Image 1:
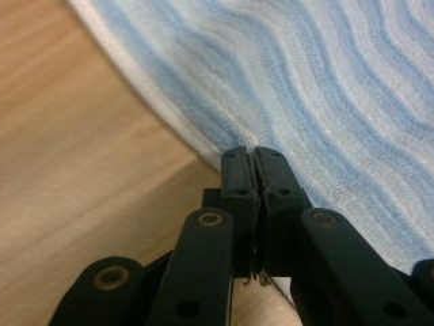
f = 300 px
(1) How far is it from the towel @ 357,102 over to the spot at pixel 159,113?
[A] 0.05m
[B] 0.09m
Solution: [B]
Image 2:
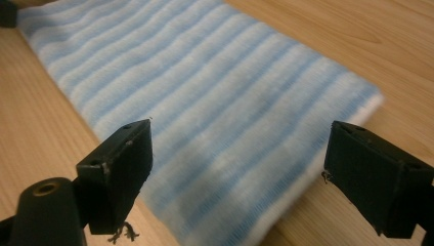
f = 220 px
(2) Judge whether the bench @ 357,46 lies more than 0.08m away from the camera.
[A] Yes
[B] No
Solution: [A]
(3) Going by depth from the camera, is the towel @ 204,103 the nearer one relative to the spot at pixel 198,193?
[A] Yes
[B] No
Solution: [B]
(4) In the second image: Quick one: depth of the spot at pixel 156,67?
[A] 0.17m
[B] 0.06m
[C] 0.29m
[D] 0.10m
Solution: [A]
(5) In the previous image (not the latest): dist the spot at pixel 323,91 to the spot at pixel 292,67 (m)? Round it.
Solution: 0.02m.
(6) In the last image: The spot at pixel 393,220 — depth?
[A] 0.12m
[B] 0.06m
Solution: [B]
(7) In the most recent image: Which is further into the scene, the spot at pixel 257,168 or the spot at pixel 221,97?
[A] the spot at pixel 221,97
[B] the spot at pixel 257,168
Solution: [A]
